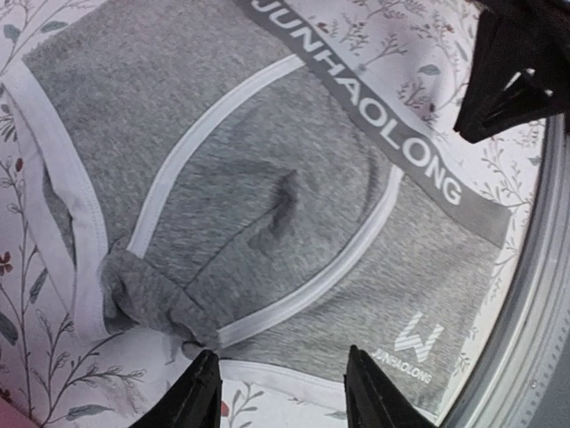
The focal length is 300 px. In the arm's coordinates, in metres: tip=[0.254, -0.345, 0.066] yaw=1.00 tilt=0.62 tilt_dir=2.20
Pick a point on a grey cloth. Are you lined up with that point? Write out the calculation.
Grey cloth: pixel (281, 185)
Spot straight below the gripper: (254, 322)
Offset right in the image ≈ 0.015 m
Offset up in the image ≈ 0.074 m
Image right, in the arm's axes = (cos(yaw), sin(yaw)) = (cos(1.00), sin(1.00)) = (0.540, 0.841)
Image up, in the arm's axes = (-sin(yaw), cos(yaw)) = (-0.841, 0.540)
Move = offset right × image right + offset up × image up = 0.015 × (0.540, 0.841) + 0.074 × (-0.841, 0.540) = (-0.054, 0.053) m
Target = tip + move = (0.254, -0.345) + (-0.054, 0.053) = (0.200, -0.292) m
Length of the move = √((-0.054)² + 0.053²) = 0.076 m
Lined up (within 0.02 m)? 0.076 ≥ 0.02, so no
